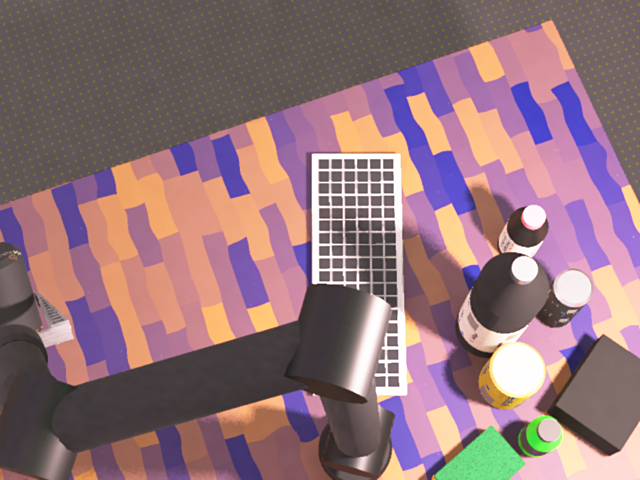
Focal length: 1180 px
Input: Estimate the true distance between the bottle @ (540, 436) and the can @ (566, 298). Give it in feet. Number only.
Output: 0.6
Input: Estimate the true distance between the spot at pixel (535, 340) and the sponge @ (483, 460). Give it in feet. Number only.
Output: 0.6
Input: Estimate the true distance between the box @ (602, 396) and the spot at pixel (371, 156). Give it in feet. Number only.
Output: 1.6
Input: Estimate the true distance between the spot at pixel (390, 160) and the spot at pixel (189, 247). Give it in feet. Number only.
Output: 1.1
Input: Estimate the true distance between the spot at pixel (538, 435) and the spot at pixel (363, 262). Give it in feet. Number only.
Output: 1.1
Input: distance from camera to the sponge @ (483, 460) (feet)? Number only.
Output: 5.2
